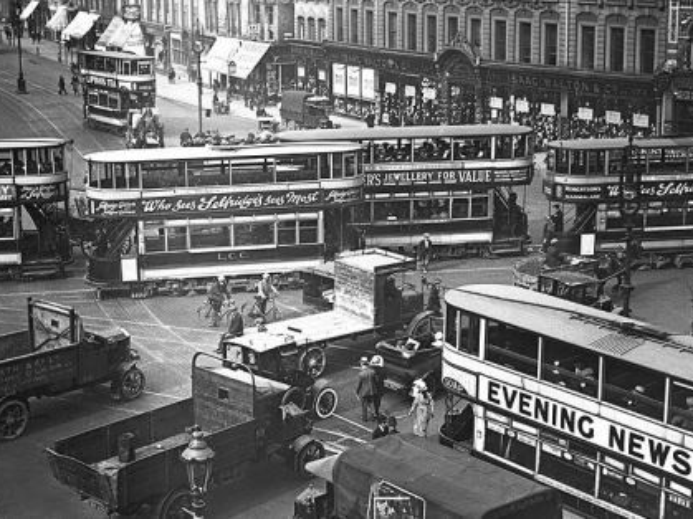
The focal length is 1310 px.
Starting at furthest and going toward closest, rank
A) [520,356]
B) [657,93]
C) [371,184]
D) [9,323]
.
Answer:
[657,93]
[371,184]
[9,323]
[520,356]

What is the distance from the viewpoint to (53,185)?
4460 cm

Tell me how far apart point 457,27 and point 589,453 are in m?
52.7

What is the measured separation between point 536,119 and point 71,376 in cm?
4338

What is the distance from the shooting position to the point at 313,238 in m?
43.8

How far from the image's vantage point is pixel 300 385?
28.5 m

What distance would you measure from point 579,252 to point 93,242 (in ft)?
55.1

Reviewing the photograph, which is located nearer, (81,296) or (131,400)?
(131,400)

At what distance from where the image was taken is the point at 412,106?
252 feet

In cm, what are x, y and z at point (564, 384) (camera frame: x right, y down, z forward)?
(413, 236, 2486)

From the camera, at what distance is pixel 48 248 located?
45779 millimetres

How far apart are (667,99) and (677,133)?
1.86 metres

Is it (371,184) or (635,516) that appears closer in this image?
(635,516)

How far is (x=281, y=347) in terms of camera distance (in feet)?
105

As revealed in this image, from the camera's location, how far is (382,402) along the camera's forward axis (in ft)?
107

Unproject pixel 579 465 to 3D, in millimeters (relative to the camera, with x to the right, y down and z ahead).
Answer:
(4382, 3872, 24732)

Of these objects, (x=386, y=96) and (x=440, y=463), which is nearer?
(x=440, y=463)

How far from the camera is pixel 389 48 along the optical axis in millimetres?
79313

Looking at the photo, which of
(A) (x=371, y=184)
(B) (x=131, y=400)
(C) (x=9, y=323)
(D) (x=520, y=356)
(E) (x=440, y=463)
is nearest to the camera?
(E) (x=440, y=463)

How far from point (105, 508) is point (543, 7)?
50.1 metres

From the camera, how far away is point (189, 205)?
4223cm

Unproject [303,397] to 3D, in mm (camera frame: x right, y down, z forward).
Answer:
(-921, 2957, 27969)

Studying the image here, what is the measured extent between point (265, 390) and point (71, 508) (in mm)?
4538
